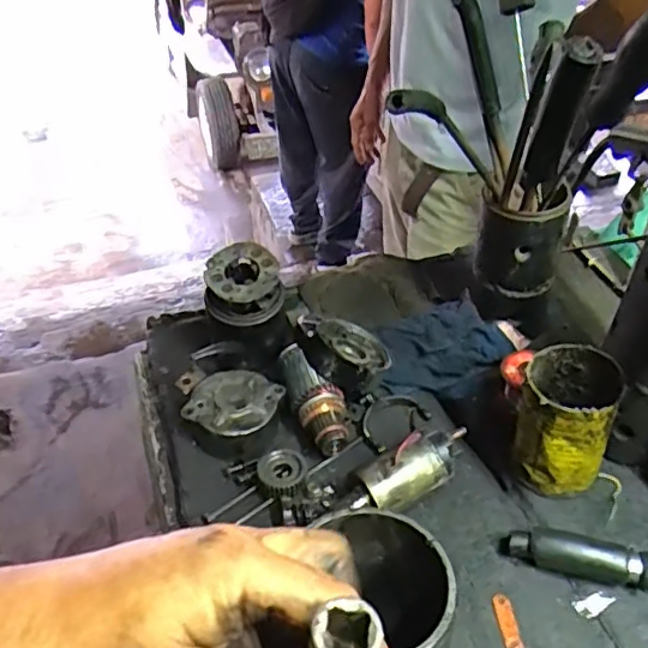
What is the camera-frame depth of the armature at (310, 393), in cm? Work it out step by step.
Edges: (289, 345), (341, 450)
Physical size parallel to the image plane ≈ 11.1 cm
Size in the image = sqrt((341 - 289)^2 + (450 - 345)^2) = 117 px
Focal length ≈ 670 px
Distance = focal length * physical size / size in the image = 670 * 11.1 / 117 = 63.6 cm
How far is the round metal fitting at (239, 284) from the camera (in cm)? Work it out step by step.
Edges: (244, 241), (244, 327)
Physical size parallel to the image plane ≈ 8.4 cm
Size in the image = 327 - 241 = 86 px
Distance = focal length * physical size / size in the image = 670 * 8.4 / 86 = 65.4 cm
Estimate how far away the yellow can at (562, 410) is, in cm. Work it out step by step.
Edges: (586, 344), (539, 493)
Physical size parallel to the image plane ≈ 13.2 cm
Size in the image = sqrt((586 - 539)^2 + (493 - 344)^2) = 156 px
Distance = focal length * physical size / size in the image = 670 * 13.2 / 156 = 56.7 cm
